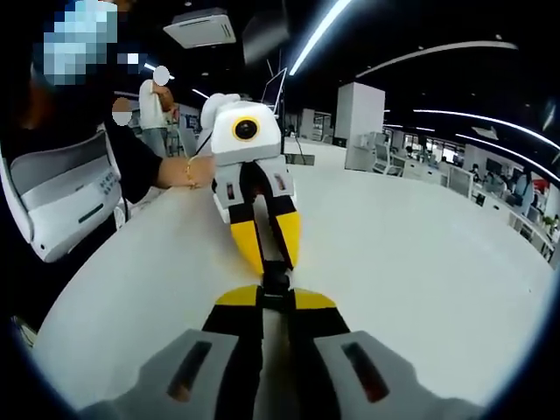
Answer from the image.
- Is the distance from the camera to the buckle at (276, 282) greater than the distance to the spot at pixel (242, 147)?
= No
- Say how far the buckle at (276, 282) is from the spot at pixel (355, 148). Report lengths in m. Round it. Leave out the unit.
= 4.2
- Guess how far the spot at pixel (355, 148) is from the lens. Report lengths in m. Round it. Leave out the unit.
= 3.7
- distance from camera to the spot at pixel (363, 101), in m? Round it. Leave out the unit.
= 3.4
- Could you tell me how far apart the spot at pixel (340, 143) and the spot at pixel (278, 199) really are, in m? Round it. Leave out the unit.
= 4.3
